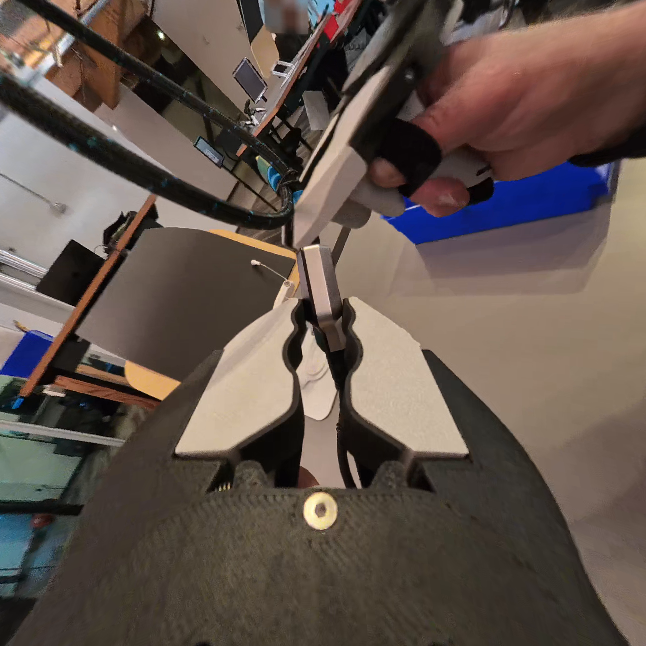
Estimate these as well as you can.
Operator: For the log: distance between point x=6, y=388 and point x=181, y=448? (Unit: inches) Roughly is fine.
Robot: About 286 inches
Operator: From where the camera is, is point x=279, y=430 the more distant one compared to point x=400, y=565?
Robot: Yes
Operator: From this vantage point, how far off is point x=435, y=135? (Unit: inches) Roughly is fine.
Robot: About 5 inches
Operator: Depth of point x=55, y=390 from the viewer? (Unit: inches) Roughly is fine.
Robot: About 83 inches
Operator: In the actual world, point x=400, y=565 is how far from point x=55, y=390? (Unit: inches) Roughly is fine.
Robot: About 118 inches
Operator: What's the depth to point x=543, y=363? (Unit: inches) Roughly is fine.
Robot: About 13 inches
Operator: If you stretched a string from point x=279, y=430 straight to point x=435, y=135, how long would it be? (Unit: inches) Roughly is fine.
Robot: About 6 inches
